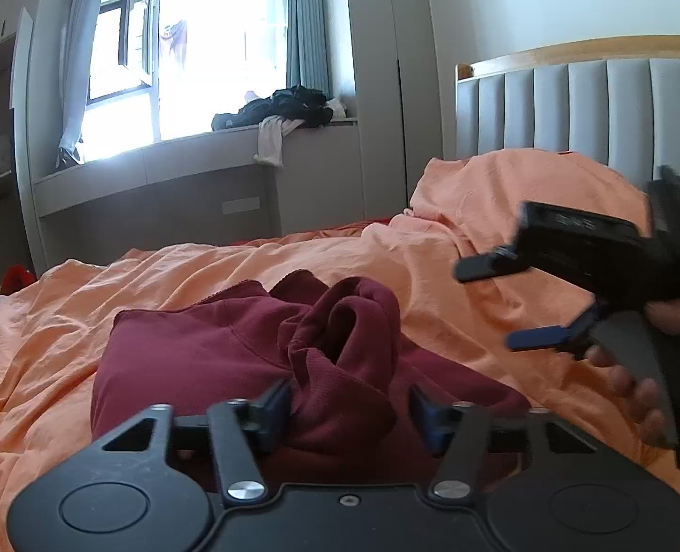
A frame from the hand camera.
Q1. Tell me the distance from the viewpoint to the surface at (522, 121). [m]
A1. 1.061 m

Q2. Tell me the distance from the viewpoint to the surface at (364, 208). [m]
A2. 1.945 m

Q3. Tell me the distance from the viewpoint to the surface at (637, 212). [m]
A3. 0.385 m

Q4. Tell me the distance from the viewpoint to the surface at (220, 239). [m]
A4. 2.212 m

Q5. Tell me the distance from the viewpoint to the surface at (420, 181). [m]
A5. 0.913 m

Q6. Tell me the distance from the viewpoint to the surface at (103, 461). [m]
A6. 0.059 m

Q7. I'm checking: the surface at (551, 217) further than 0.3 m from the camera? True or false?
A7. False

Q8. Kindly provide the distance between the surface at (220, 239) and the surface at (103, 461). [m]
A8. 2.290 m

